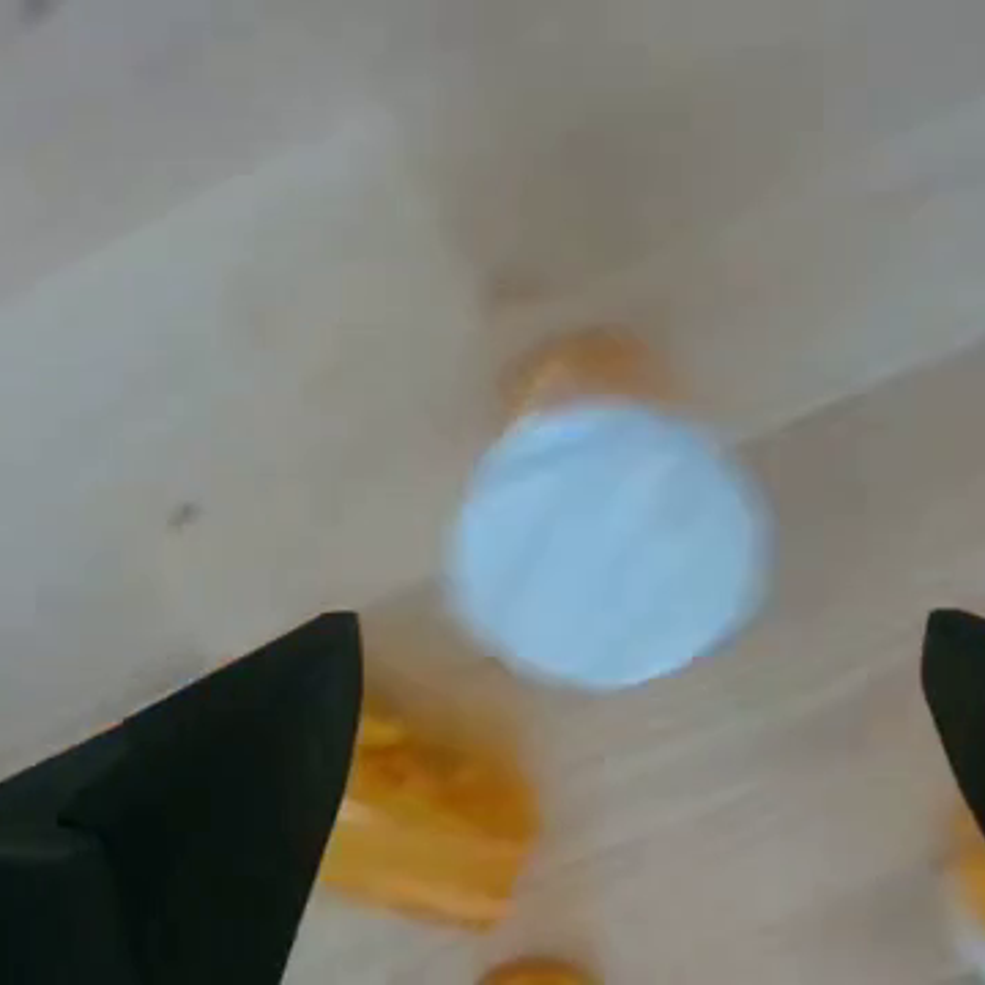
### Estimate the left/right move needed to align the gripper with the white cap at pixel x=611, y=523.
left: 0.4 centimeters

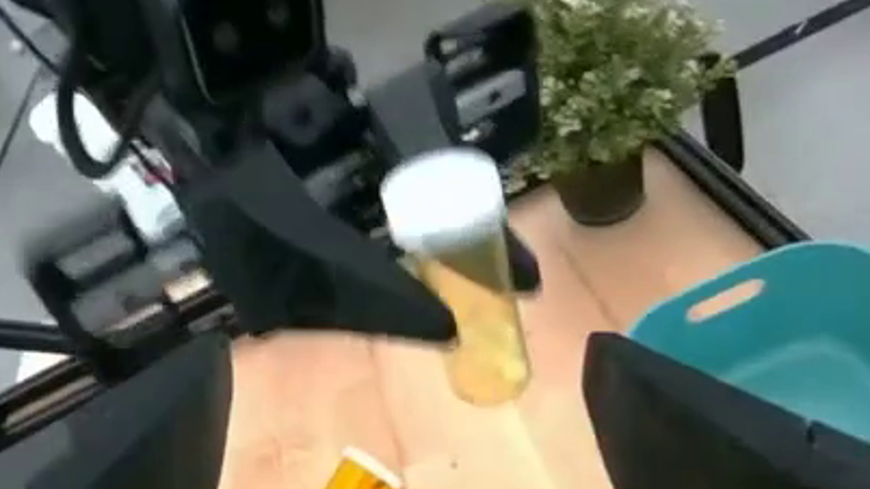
### Estimate the left/right move needed to align the gripper with the teal bin at pixel x=814, y=325.
1) right: 27.8 centimeters
2) left: 27.8 centimeters
1

